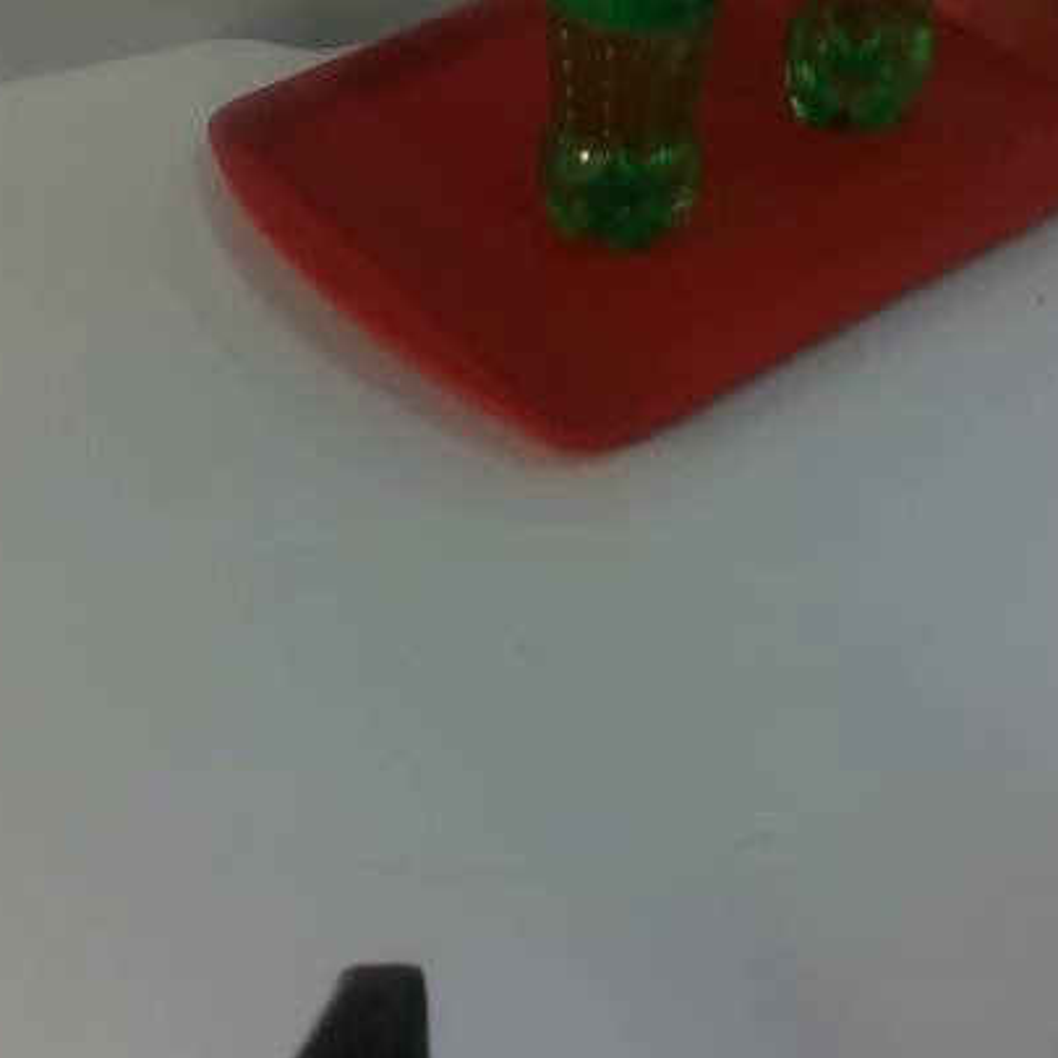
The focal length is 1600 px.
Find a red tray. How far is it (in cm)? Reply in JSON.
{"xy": [385, 165], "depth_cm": 67.0}
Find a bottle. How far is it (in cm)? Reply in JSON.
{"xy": [628, 35], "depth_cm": 56.1}
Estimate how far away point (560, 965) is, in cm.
43.8
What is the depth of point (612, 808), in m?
0.470
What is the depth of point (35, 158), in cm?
68.2
